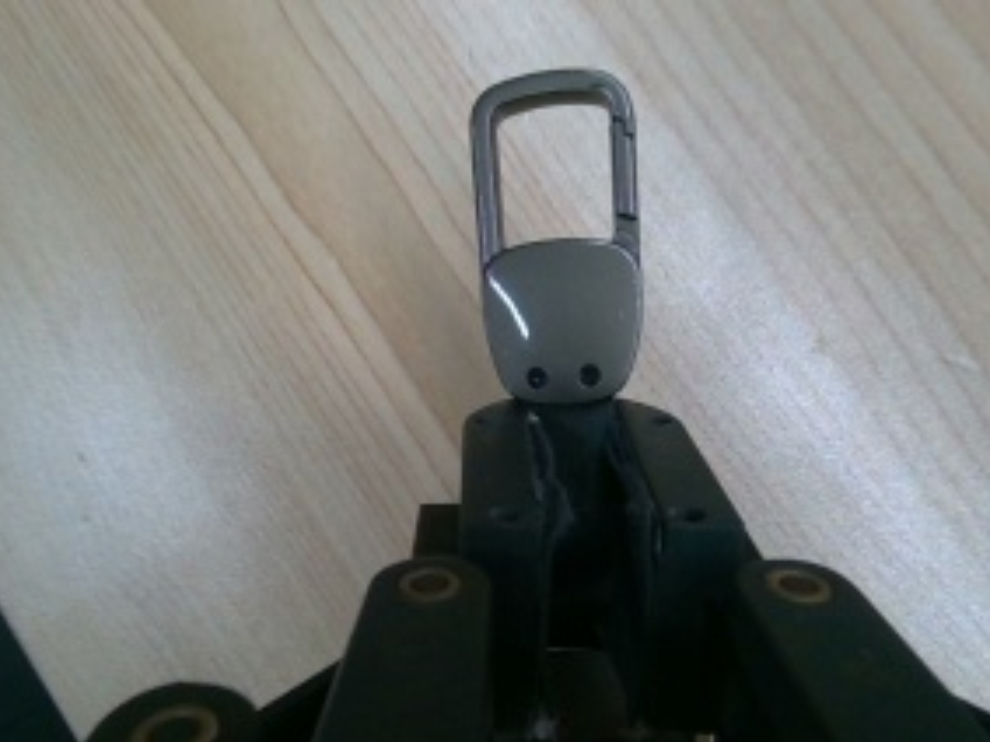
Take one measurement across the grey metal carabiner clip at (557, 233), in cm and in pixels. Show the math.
Actual size: about 3.8 cm
Edges: (550, 71), (565, 400)
Size in pixels = sqrt((565 - 550)^2 + (400 - 71)^2) = 329 px
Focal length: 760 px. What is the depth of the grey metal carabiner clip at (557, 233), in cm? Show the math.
Distance = focal length * actual size / size in pixels = 760 * 3.8 / 329 = 8.8 cm
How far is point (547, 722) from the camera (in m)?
0.08
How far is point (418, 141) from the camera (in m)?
0.14
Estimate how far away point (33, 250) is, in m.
0.15
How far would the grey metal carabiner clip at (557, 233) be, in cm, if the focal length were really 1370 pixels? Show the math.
Distance = focal length * actual size / size in pixels = 1370 * 3.8 / 329 = 15.8 cm
